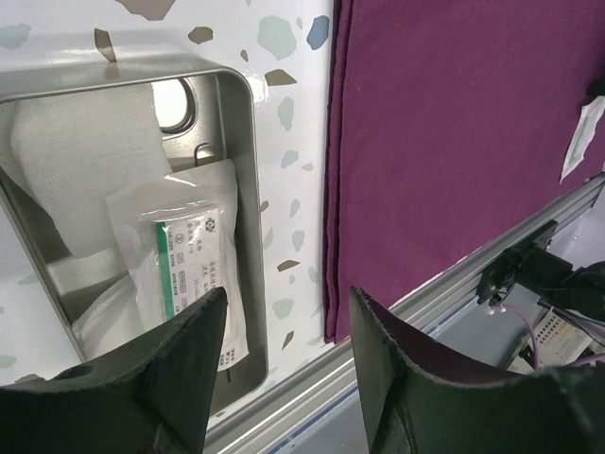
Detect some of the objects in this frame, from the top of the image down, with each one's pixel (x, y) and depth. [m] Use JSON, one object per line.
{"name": "metal tray", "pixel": [204, 109], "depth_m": 0.162}
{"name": "white paper packet", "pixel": [592, 113], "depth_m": 0.458}
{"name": "maroon cloth", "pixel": [453, 124], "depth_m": 0.281}
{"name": "white gauze pad", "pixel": [75, 150], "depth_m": 0.127}
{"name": "clear plastic packet", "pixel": [174, 233], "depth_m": 0.163}
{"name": "clear plastic packet", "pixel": [113, 320], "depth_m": 0.166}

